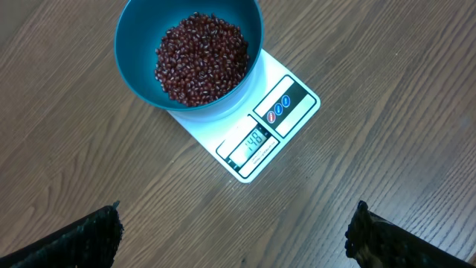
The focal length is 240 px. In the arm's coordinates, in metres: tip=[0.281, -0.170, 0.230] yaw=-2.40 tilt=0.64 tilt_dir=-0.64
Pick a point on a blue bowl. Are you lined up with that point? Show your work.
Blue bowl: pixel (151, 16)
Spot straight below the gripper: (261, 189)
Gap right in the picture ≈ -0.134 m
Gap up in the picture ≈ 0.215 m
Picture right, in the arm's axes = (cos(yaw), sin(yaw)) = (cos(-2.40), sin(-2.40)) = (-0.737, -0.675)
Picture up, in the arm's axes = (-sin(yaw), cos(yaw)) = (0.675, -0.737)
Move = gap right × picture right + gap up × picture up = -0.134 × (-0.737, -0.675) + 0.215 × (0.675, -0.737) = (0.244, -0.068) m
New position = tip + move = (0.281, -0.170) + (0.244, -0.068) = (0.525, -0.238) m
Length of the move = √(0.244² + (-0.068)²) = 0.253 m
Lined up (within 0.02 m)? 0.253 ≥ 0.02, so no
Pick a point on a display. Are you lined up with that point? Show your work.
Display: pixel (255, 140)
Spot straight below the gripper: (261, 189)
Gap right in the picture ≈ -0.007 m
Gap up in the picture ≈ 0.065 m
Picture right, in the arm's axes = (cos(yaw), sin(yaw)) = (cos(-2.40), sin(-2.40)) = (-0.737, -0.675)
Picture up, in the arm's axes = (-sin(yaw), cos(yaw)) = (0.675, -0.737)
Move = gap right × picture right + gap up × picture up = -0.007 × (-0.737, -0.675) + 0.065 × (0.675, -0.737) = (0.049, -0.043) m
New position = tip + move = (0.281, -0.170) + (0.049, -0.043) = (0.330, -0.213) m
Length of the move = √(0.049² + (-0.043)²) = 0.065 m
Lined up (within 0.02 m)? 0.065 ≥ 0.02, so no
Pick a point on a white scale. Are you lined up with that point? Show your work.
White scale: pixel (245, 127)
Spot straight below the gripper: (261, 189)
Gap right in the picture ≈ -0.020 m
Gap up in the picture ≈ 0.081 m
Picture right, in the arm's axes = (cos(yaw), sin(yaw)) = (cos(-2.40), sin(-2.40)) = (-0.737, -0.675)
Picture up, in the arm's axes = (-sin(yaw), cos(yaw)) = (0.675, -0.737)
Move = gap right × picture right + gap up × picture up = -0.020 × (-0.737, -0.675) + 0.081 × (0.675, -0.737) = (0.069, -0.046) m
New position = tip + move = (0.281, -0.170) + (0.069, -0.046) = (0.350, -0.216) m
Length of the move = √(0.069² + (-0.046)²) = 0.083 m
Lined up (within 0.02 m)? 0.083 ≥ 0.02, so no
